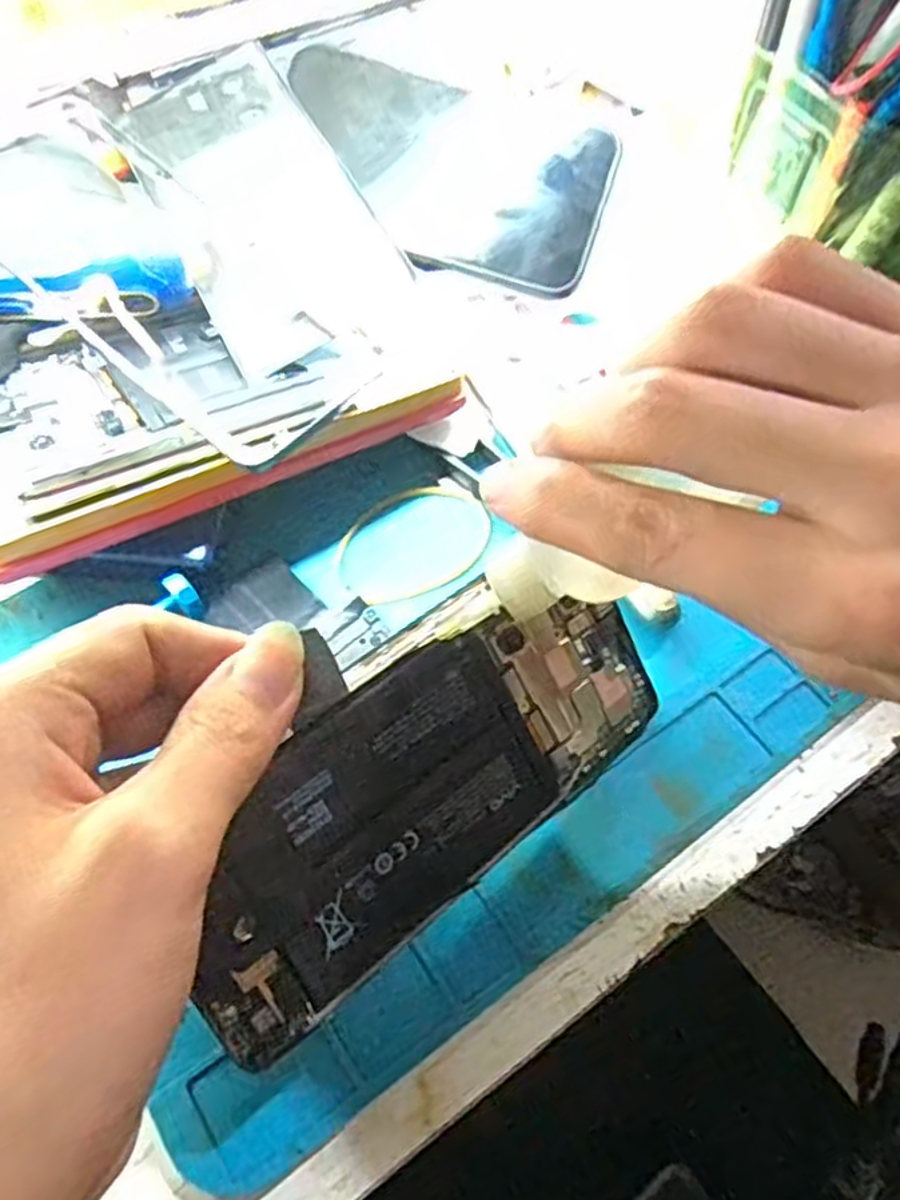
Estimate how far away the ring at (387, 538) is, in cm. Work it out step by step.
Edges: (339, 580), (484, 508)
True size across the line of sight: about 5.9 cm
Size in the image = sqrt((484 - 339)^2 + (580 - 508)^2) = 162 px
Focal length: about 840 px
Distance from the camera = focal length * true size / size in the image = 840 * 5.9 / 162 = 30.6 cm
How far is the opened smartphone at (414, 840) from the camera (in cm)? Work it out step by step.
Edges: (193, 997), (621, 616)
True size across the line of sight: about 15.6 cm
Size in the image = sqrt((621 - 193)^2 + (997 - 616)^2) = 573 px
Distance from the camera = focal length * true size / size in the image = 840 * 15.6 / 573 = 22.9 cm
